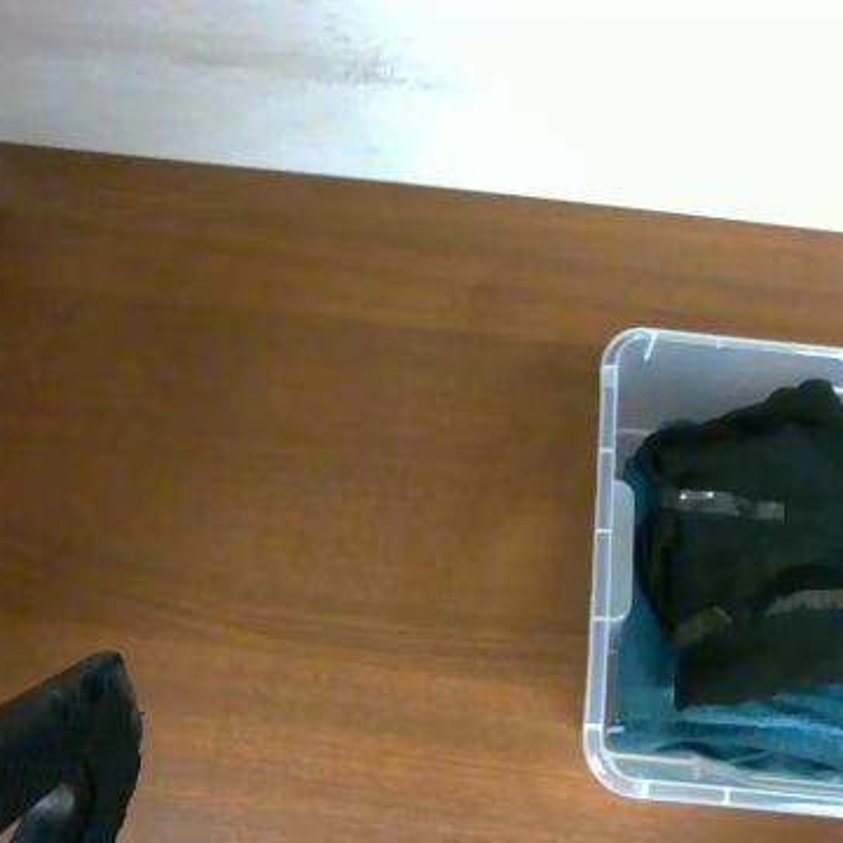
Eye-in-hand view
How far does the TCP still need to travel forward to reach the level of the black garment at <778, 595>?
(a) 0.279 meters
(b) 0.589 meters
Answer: (a) 0.279 meters
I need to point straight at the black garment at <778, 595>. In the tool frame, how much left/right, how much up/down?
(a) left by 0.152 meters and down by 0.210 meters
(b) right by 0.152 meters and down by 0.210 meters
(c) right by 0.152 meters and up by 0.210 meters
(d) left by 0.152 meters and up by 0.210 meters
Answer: (b) right by 0.152 meters and down by 0.210 meters
